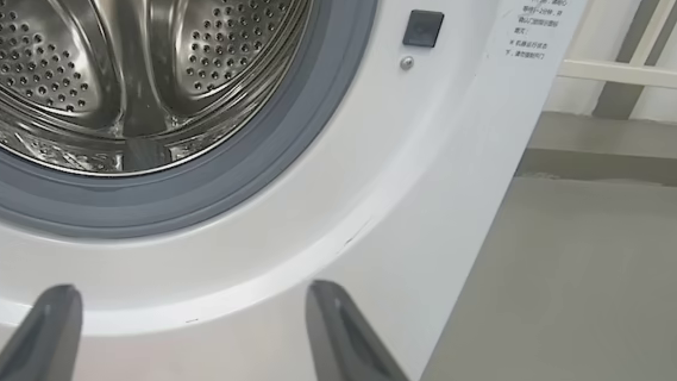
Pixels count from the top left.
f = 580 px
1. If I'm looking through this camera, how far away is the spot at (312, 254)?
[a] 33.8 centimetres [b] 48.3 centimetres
b
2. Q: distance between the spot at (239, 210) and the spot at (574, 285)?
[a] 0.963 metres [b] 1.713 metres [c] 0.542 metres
a
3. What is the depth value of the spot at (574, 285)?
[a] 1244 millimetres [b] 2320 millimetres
a
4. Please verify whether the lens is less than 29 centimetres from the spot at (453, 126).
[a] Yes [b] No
b
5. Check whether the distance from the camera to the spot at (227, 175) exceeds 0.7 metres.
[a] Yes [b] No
b
